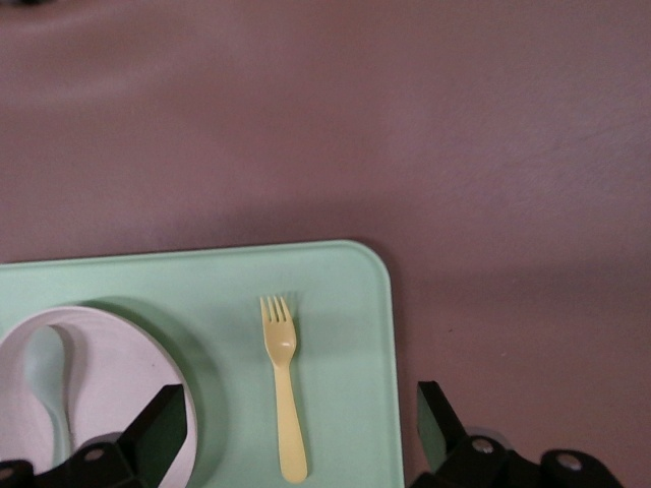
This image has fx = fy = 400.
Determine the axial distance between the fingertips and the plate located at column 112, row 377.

about 6.6 in

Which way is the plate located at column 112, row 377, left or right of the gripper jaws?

left

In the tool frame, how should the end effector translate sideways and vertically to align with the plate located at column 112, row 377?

left by 6.8 in / down by 2.9 in

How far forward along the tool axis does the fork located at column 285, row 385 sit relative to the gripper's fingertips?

about 5.6 in

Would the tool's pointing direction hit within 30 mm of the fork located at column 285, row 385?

no

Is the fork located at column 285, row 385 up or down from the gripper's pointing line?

down

